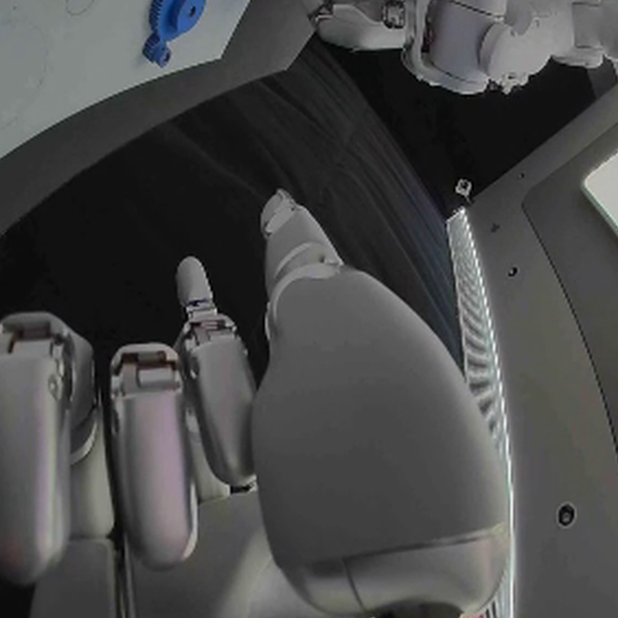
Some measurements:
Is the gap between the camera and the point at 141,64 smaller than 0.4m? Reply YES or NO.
YES
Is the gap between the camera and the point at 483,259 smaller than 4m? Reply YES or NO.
YES
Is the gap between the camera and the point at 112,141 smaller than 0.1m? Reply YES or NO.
NO
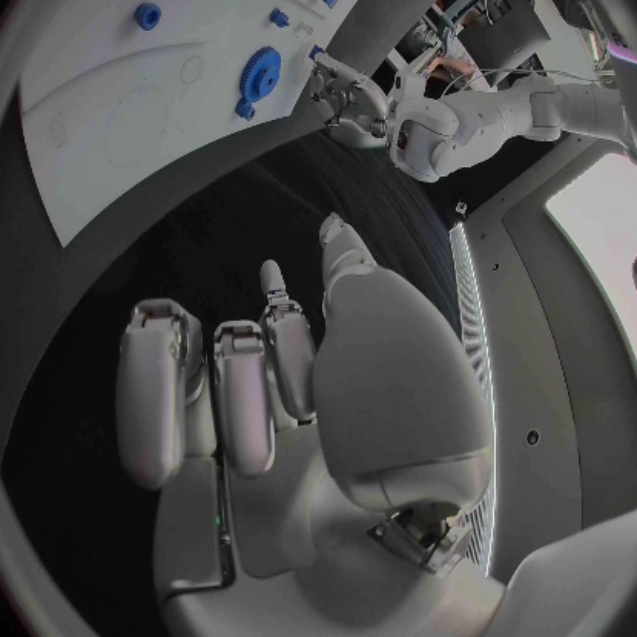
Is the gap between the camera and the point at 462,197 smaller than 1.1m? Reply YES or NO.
NO
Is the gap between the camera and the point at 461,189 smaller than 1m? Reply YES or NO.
NO
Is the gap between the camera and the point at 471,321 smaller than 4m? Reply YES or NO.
YES
